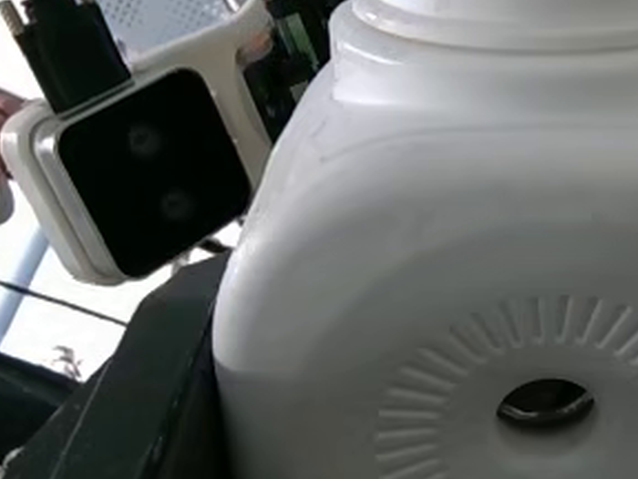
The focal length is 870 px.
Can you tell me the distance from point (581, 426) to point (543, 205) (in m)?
0.02

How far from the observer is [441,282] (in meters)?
0.07

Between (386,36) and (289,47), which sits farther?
(289,47)

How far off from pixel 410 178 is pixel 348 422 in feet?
0.07

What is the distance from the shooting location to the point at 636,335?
0.219 ft

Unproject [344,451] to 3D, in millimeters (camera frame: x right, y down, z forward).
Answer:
(2, 18, 74)

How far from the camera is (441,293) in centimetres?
6.6

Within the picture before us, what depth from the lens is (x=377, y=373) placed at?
0.07 m

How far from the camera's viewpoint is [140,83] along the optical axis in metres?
0.20

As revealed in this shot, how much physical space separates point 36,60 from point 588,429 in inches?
6.32

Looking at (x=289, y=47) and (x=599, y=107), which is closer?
(x=599, y=107)

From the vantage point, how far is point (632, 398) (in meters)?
0.07

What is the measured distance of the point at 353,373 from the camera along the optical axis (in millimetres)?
70

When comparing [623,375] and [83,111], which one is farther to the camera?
[83,111]

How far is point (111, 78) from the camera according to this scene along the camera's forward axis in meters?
0.20

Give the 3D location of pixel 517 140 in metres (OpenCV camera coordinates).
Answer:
(0.015, -0.007, 0.063)

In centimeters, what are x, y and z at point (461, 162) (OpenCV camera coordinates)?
(1.1, -0.6, 6.3)

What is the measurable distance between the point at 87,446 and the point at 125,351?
0.039ft

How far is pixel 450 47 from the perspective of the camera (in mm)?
68

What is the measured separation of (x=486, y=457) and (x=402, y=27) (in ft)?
0.12
